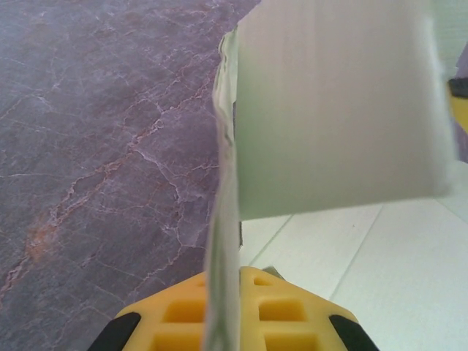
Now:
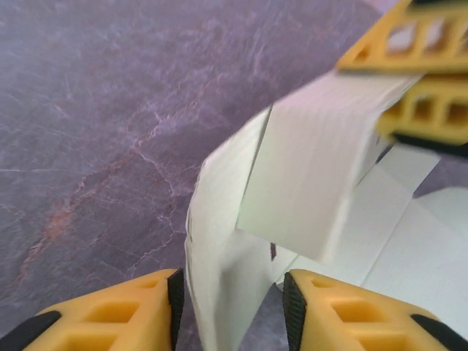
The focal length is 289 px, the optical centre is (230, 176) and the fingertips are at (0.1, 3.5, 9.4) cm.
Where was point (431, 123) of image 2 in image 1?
out of view
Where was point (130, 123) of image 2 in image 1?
[127, 117]
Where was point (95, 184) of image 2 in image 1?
[87, 190]
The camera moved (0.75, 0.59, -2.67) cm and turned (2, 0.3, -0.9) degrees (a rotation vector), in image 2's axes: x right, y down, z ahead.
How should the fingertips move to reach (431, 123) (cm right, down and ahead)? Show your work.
Same point in image 1: out of view, so can't triangulate
Estimated depth: about 10.8 cm
Right of the camera = (x - centre x) * depth / focal length = (431 - 230) * 10.8 / 289 = 7.5 cm
Down from the camera = (y - centre y) * depth / focal length = (123 - 176) * 10.8 / 289 = -2.0 cm
Offset = (right, down, depth) - fingertips = (7.5, -2.0, 10.8) - (0.1, 3.5, 9.4) = (7.4, -5.5, 1.4) cm
Would closing now pinch that exact spot? no
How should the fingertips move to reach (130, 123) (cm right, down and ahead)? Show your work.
Same point in image 1: (127, 117)
Lens distortion: small
With the camera's turn undone = (127, 117) rotated by (-2, -0.3, 0.9) degrees = (127, 126)
Disparity in x = 127 - 130 = -3 px, too small to triangulate
Estimated depth: about 19.6 cm
Right of the camera = (x - centre x) * depth / focal length = (130 - 230) * 19.6 / 289 = -6.8 cm
Down from the camera = (y - centre y) * depth / focal length = (123 - 176) * 19.6 / 289 = -3.6 cm
Offset = (right, down, depth) - fingertips = (-6.8, -3.6, 19.6) - (0.1, 3.5, 9.4) = (-6.9, -7.1, 10.2) cm
Would closing now pinch that exact spot? no
